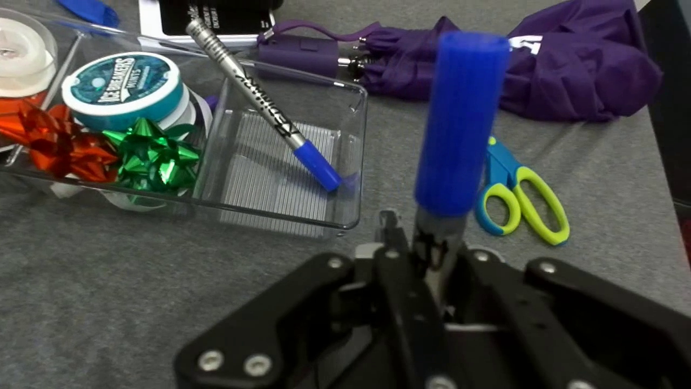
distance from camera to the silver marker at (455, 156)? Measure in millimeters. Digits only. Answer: 117
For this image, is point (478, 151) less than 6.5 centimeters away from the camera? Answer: no
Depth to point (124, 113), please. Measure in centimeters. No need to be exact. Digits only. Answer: 26
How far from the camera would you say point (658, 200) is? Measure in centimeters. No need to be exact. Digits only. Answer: 43
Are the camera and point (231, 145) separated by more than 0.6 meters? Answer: no
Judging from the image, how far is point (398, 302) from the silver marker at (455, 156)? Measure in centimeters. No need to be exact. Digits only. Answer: 5
